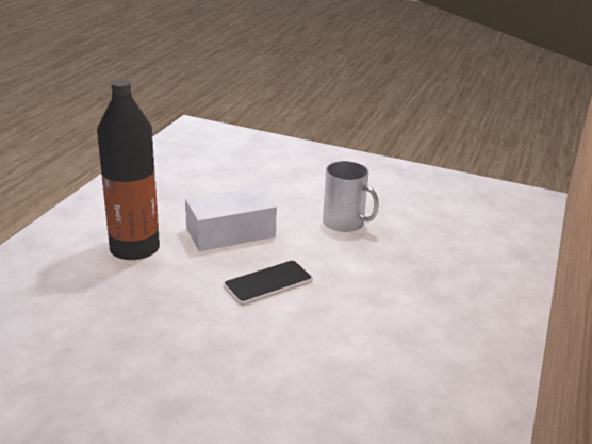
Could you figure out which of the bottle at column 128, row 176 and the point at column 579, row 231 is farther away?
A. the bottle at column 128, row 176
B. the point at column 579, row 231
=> A
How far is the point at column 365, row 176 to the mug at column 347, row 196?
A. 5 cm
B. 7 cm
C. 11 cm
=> A
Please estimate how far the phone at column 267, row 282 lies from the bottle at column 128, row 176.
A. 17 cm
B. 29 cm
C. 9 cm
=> B
